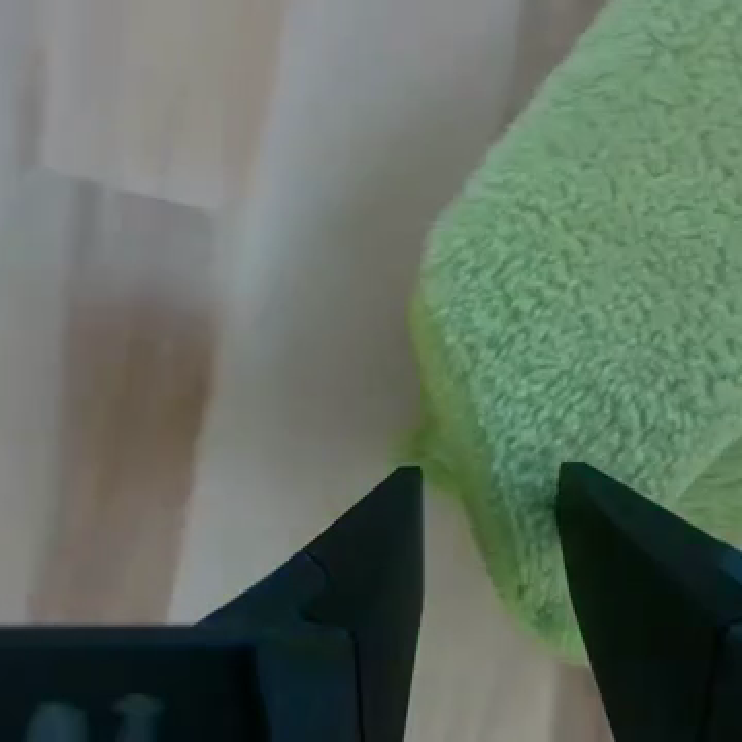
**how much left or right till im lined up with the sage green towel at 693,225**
right 38 mm

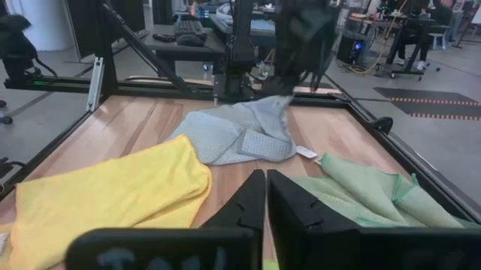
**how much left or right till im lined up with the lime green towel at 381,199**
right 222 mm

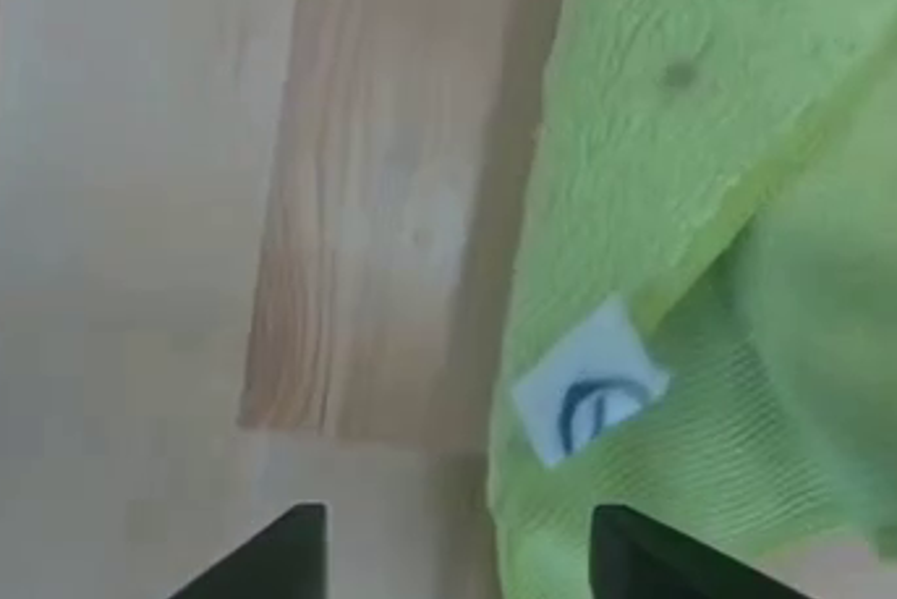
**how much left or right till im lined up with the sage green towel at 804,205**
right 61 mm

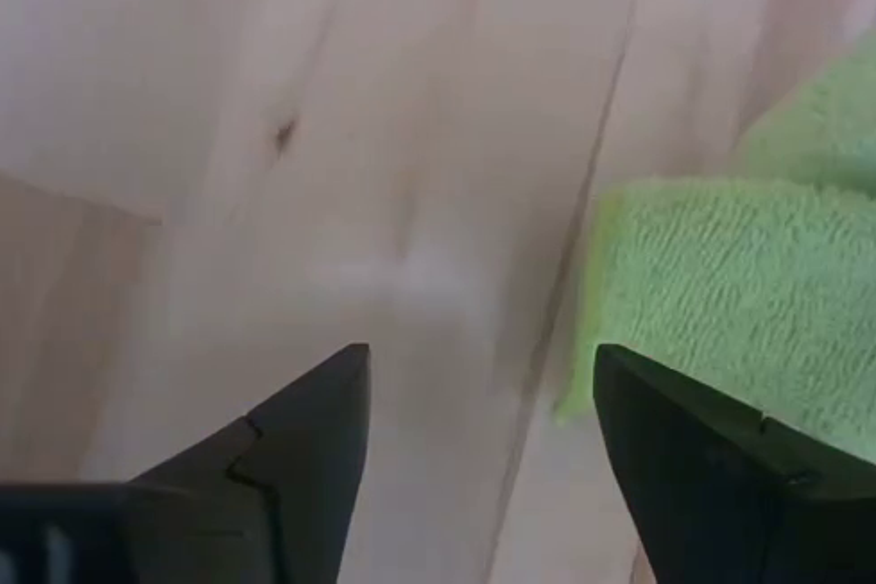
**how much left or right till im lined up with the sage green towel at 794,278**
right 68 mm

